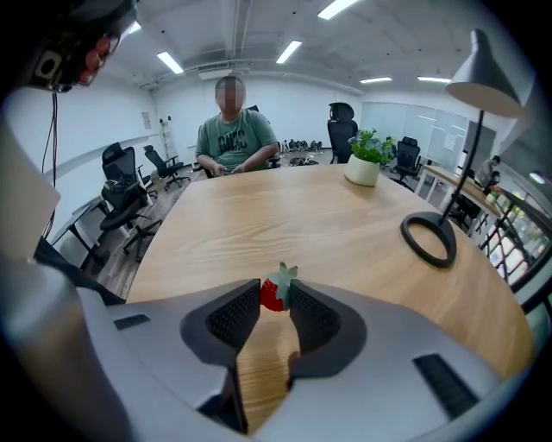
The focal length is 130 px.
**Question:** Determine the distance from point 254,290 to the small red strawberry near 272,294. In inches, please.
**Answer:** 0.7 inches

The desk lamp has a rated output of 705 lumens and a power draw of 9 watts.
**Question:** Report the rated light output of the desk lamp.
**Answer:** 705 lumens

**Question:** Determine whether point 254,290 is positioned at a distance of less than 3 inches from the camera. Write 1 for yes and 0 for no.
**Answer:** 0

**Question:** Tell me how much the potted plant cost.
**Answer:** Can't tell from the photo

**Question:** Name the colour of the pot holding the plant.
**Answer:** White

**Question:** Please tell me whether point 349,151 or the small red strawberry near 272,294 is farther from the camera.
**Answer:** Point 349,151

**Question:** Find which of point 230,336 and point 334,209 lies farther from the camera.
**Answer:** Point 334,209

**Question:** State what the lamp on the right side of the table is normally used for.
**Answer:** Lighting up a work area

